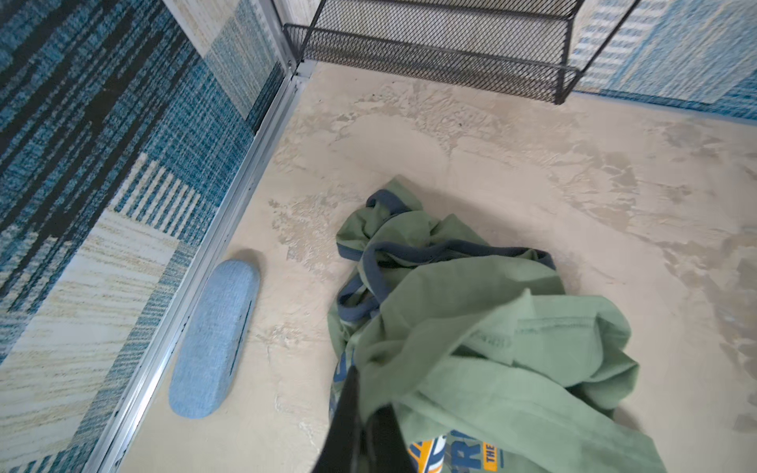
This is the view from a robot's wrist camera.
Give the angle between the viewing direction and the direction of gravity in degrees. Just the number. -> 19
